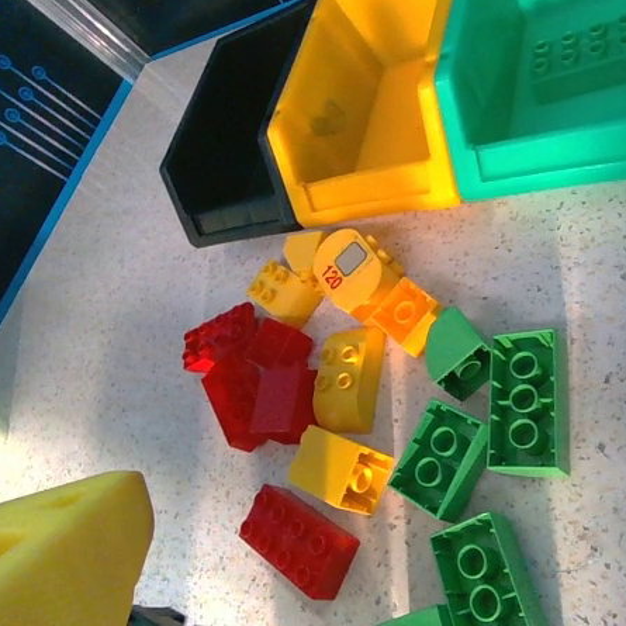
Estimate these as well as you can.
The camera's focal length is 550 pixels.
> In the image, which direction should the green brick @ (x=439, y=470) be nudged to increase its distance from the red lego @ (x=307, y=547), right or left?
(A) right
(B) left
A
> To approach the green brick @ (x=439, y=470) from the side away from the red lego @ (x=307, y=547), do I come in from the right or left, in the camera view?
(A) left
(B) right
B
